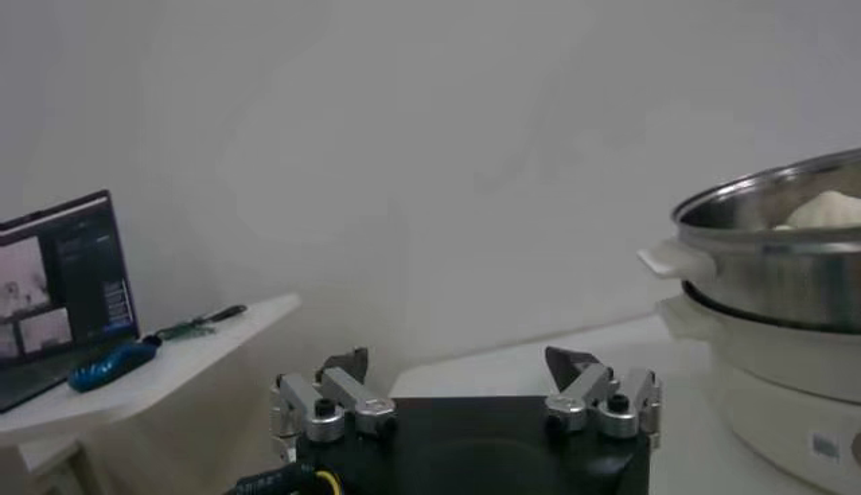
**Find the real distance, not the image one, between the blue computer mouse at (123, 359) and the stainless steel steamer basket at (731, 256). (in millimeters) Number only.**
634

